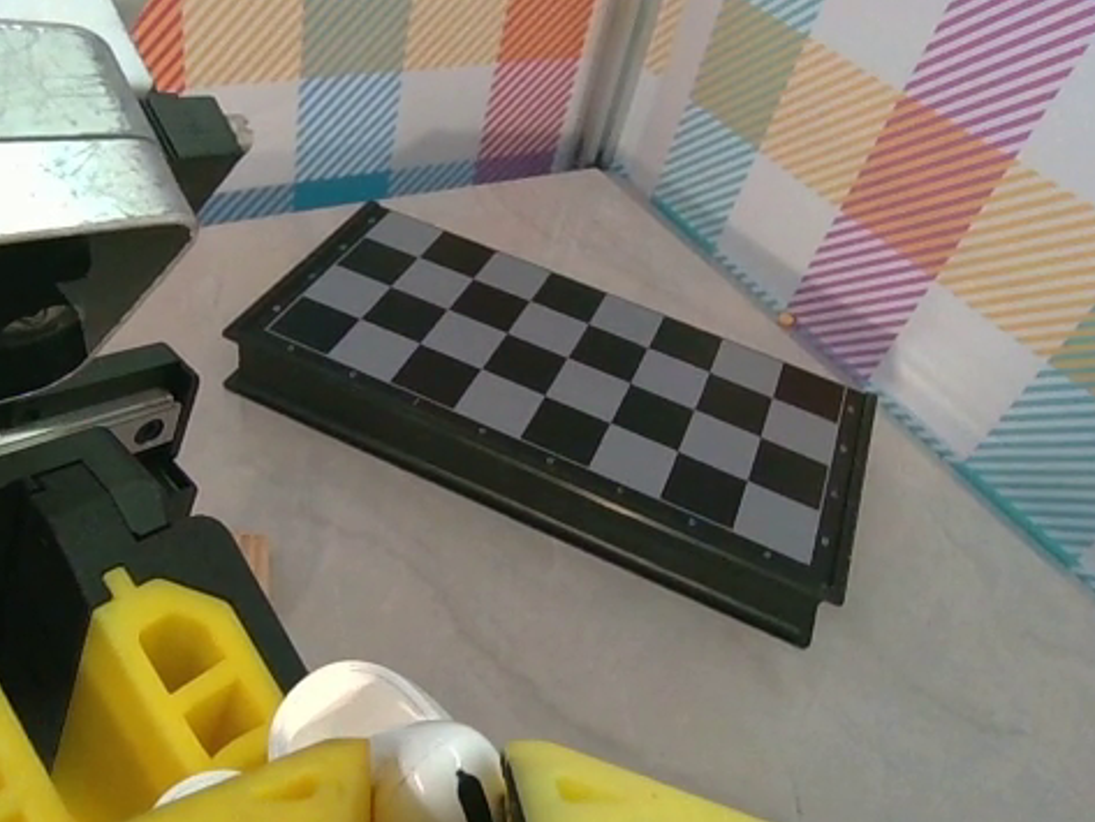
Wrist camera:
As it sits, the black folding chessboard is 4.2 centimeters tall.
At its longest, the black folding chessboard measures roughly 35.0 centimeters.
